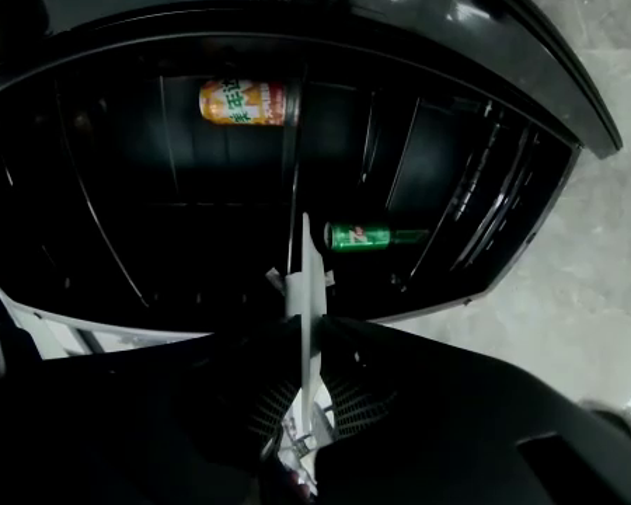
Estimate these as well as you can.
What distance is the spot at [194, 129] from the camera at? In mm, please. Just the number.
292
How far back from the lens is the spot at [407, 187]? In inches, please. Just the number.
14.0
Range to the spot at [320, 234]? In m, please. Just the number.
0.399
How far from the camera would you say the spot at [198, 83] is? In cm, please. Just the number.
24.0
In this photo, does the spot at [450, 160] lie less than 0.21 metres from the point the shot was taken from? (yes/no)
No.
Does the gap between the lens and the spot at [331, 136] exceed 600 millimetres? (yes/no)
No.
